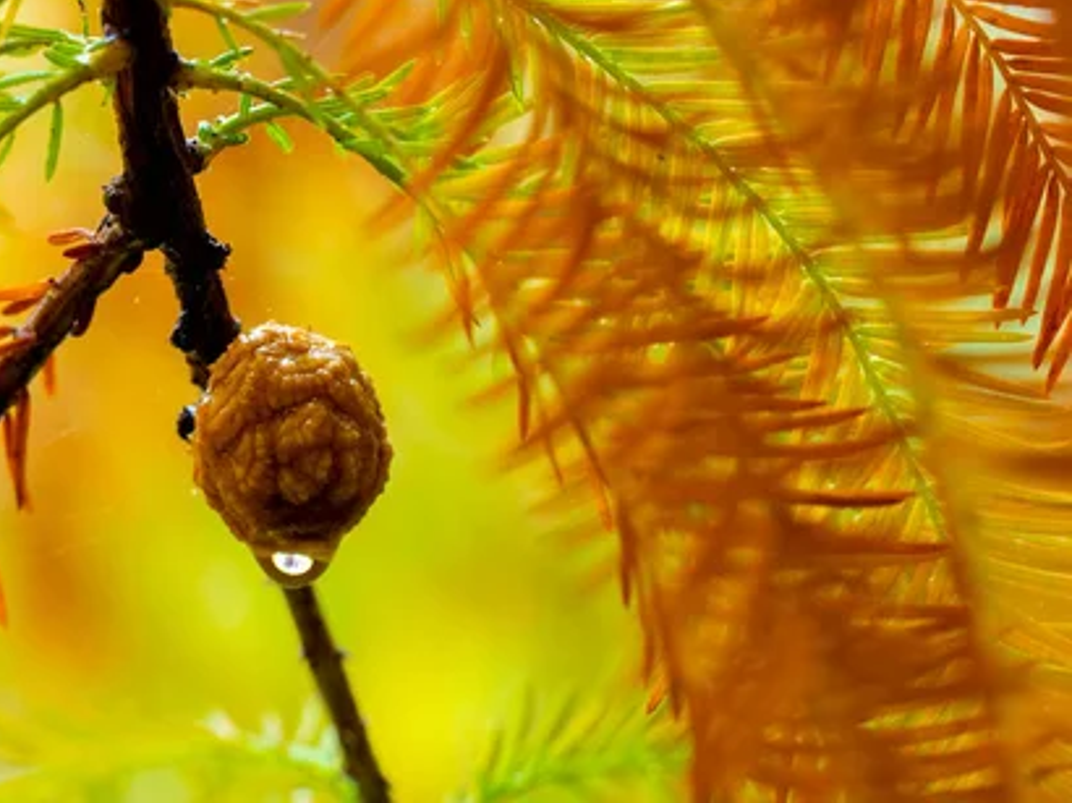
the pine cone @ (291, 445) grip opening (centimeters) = 2
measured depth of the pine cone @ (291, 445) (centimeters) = 22
